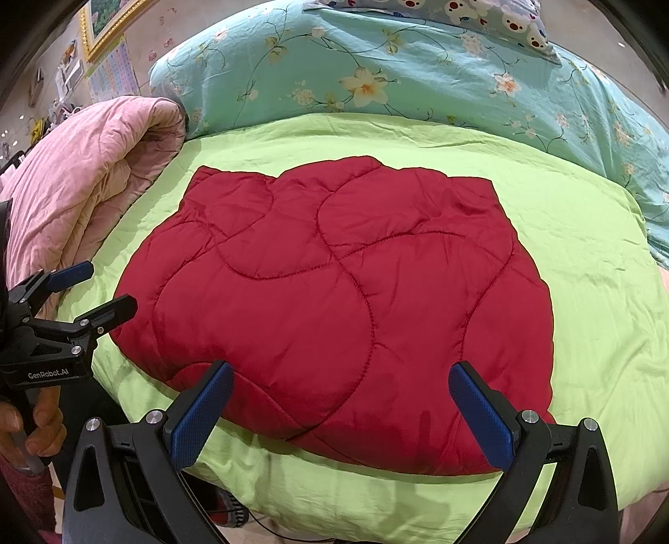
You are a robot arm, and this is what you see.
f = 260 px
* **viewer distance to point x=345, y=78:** 43.4 cm
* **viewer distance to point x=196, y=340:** 17.7 cm
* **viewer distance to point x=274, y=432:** 16.6 cm
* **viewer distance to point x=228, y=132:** 58.8 cm
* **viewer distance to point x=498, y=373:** 14.4 cm
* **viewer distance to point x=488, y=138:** 43.0 cm
